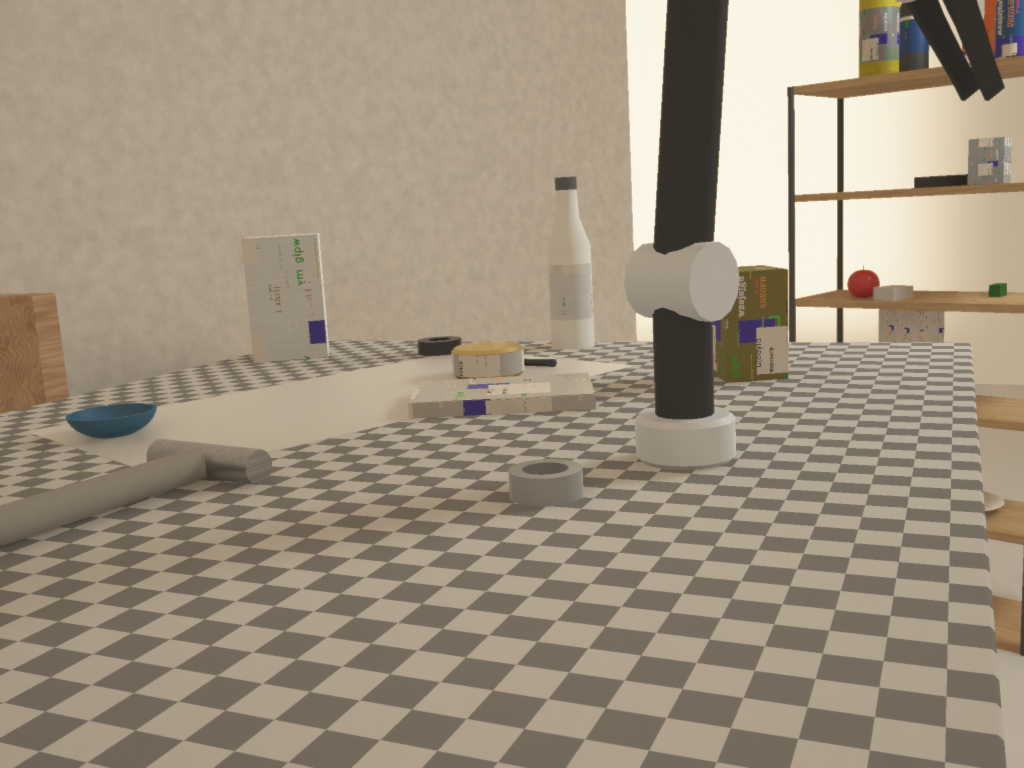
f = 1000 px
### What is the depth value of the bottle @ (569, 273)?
134.7 cm

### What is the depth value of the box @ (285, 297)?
139.3 cm

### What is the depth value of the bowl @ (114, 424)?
92.8 cm

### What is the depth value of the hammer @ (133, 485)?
70.6 cm

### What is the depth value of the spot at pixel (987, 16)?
215.9 cm

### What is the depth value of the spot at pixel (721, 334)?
106.4 cm

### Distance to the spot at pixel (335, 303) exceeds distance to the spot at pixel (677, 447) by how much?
402.7 cm

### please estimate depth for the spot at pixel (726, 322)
104.6 cm

